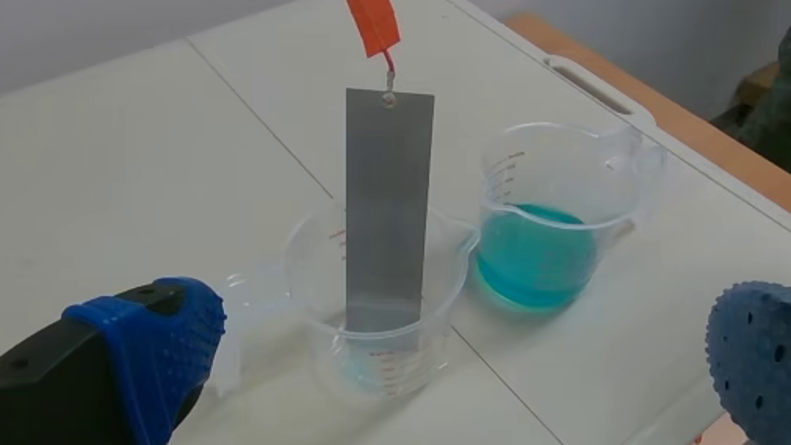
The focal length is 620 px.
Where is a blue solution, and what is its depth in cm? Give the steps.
Pixel: (538, 265)
Endpoints: (478, 251), (589, 276)
Apparent size = sqrt((589 - 478)**2 + (276 - 251)**2) = 114 px
Real size ~ 7.2 cm
Depth = focal length * real size / apparent size = 620 * 7.2 / 114 = 39.2 cm
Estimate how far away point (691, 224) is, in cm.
45.5
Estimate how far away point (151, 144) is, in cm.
48.4
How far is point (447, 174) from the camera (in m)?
0.48
